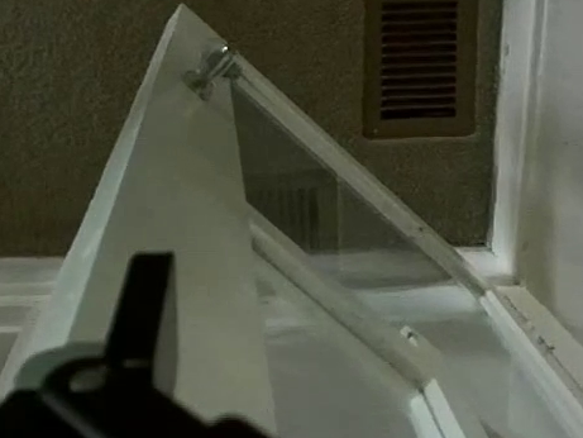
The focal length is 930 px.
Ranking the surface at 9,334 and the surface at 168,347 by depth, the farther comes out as the surface at 9,334.
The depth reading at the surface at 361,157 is 45.2 inches.
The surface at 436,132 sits 45.2 inches from the camera.
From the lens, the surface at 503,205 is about 45.2 inches away.
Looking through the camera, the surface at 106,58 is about 42.5 inches away.
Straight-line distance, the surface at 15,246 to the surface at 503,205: 23.7 inches.
